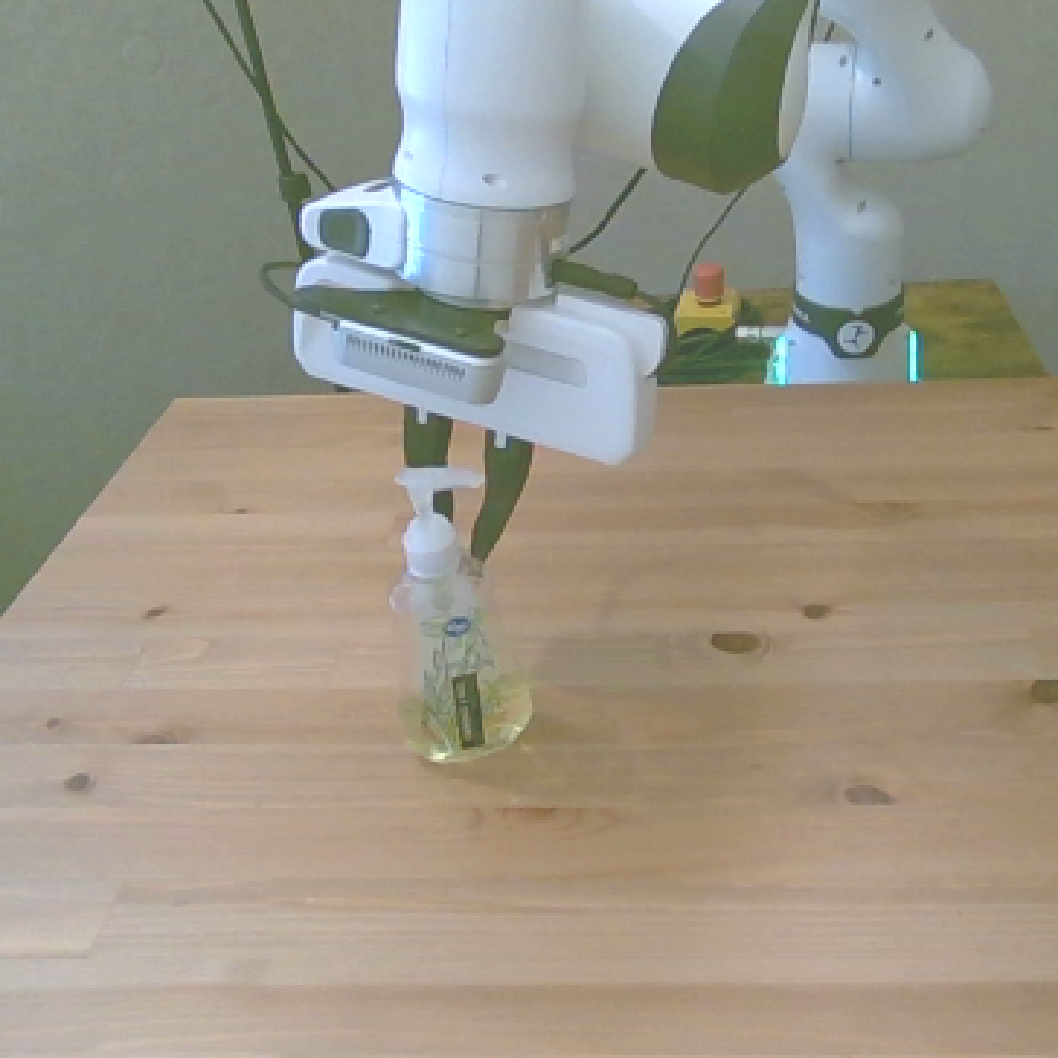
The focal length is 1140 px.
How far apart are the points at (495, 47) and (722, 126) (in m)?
0.115
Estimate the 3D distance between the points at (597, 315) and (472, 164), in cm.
9.2
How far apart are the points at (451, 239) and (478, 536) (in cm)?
18.1
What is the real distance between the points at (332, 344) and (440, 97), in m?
0.165
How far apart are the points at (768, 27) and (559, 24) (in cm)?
10.6
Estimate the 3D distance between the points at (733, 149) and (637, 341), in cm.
10.4
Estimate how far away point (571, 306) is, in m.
0.560
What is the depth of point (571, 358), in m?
0.566
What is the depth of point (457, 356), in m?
0.584
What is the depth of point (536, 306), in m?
0.559
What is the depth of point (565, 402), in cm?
57.4
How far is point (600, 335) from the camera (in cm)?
55.2
